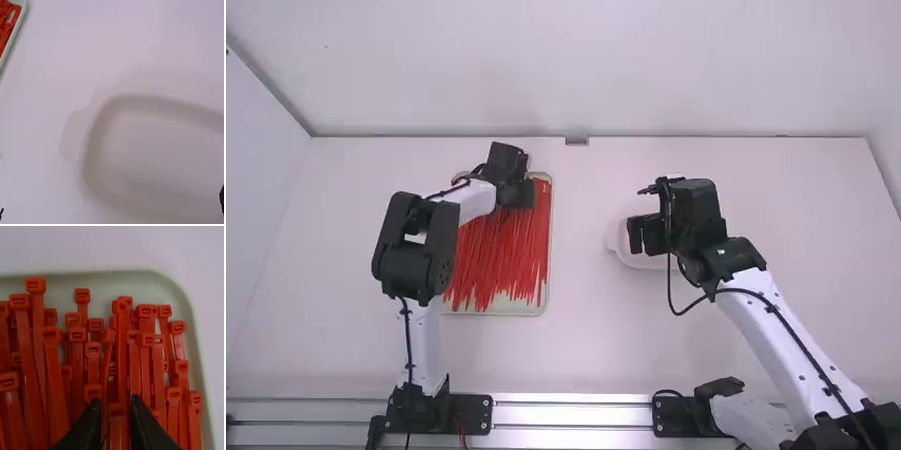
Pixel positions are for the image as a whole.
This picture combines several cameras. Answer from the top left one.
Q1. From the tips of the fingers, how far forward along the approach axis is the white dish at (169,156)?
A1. 160 millimeters

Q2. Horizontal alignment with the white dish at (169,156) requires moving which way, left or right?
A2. Right

